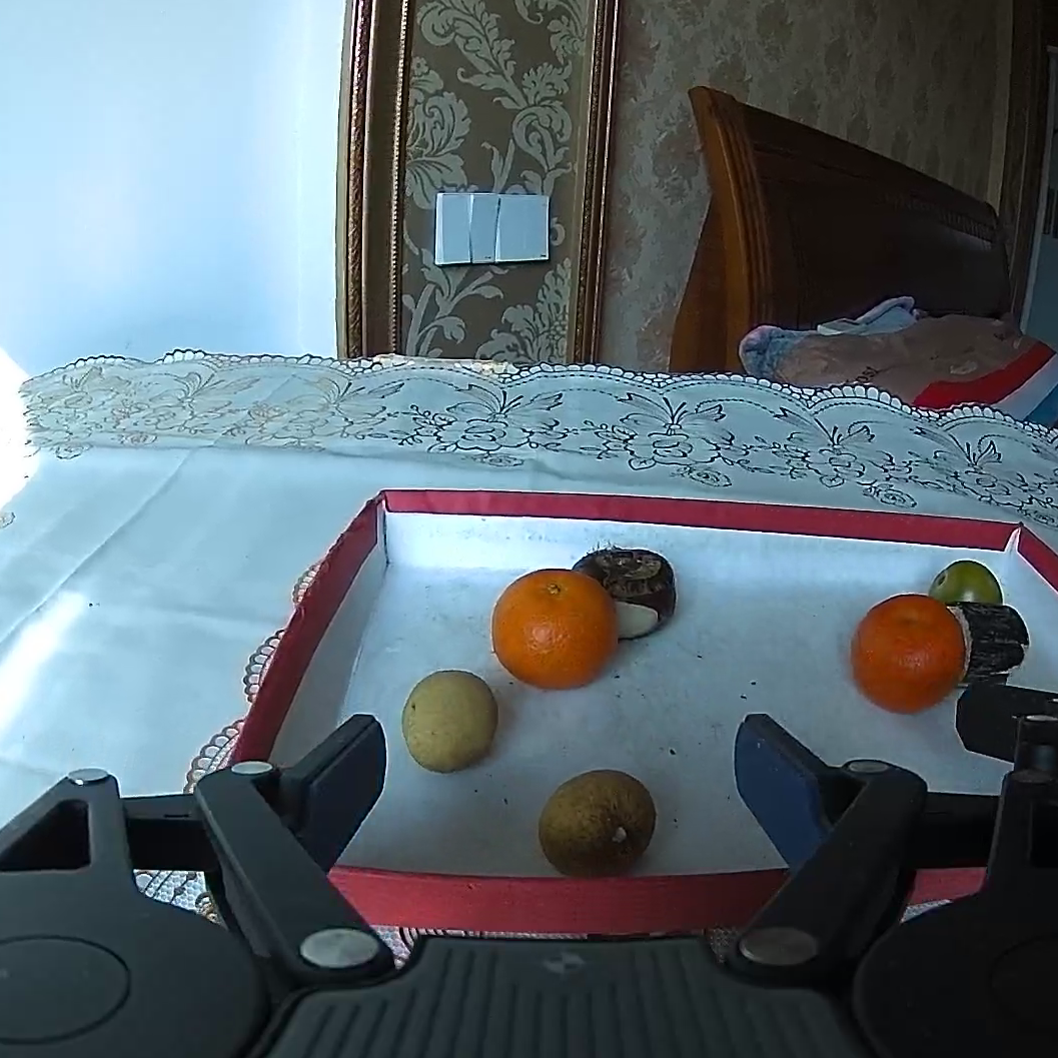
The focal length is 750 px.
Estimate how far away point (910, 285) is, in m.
1.595
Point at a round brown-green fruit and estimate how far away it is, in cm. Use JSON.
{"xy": [595, 828], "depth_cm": 17.4}
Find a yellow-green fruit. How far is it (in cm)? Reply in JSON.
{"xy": [449, 715], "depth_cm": 20.8}
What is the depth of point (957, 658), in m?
0.238
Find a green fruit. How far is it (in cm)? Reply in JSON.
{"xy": [967, 580], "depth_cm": 28.1}
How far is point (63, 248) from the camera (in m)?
0.612
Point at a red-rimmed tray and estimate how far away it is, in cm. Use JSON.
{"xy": [778, 584], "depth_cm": 32.5}
